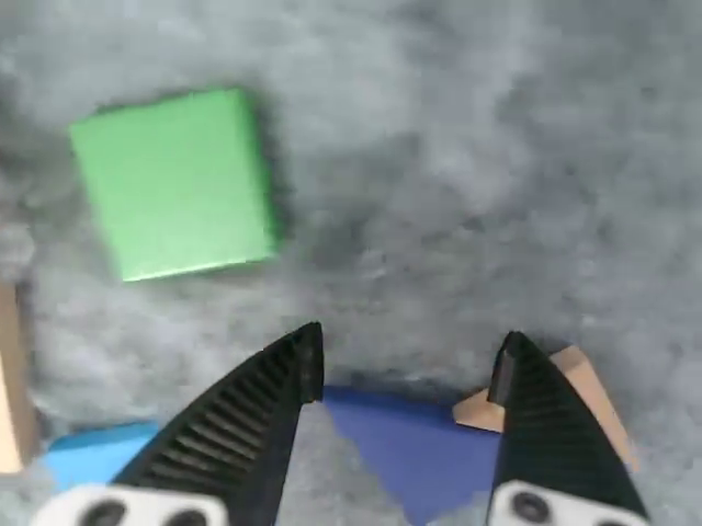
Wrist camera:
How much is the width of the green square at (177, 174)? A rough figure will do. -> The breadth of the green square at (177, 174) is about 4 cm.
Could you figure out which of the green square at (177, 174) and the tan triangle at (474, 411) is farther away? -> Of the green square at (177, 174) and the tan triangle at (474, 411), the more remote from the camera is the tan triangle.
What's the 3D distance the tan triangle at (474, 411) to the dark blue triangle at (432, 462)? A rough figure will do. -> Measured in 3D, the distance from the tan triangle at (474, 411) to the dark blue triangle at (432, 462) is 2 cm.
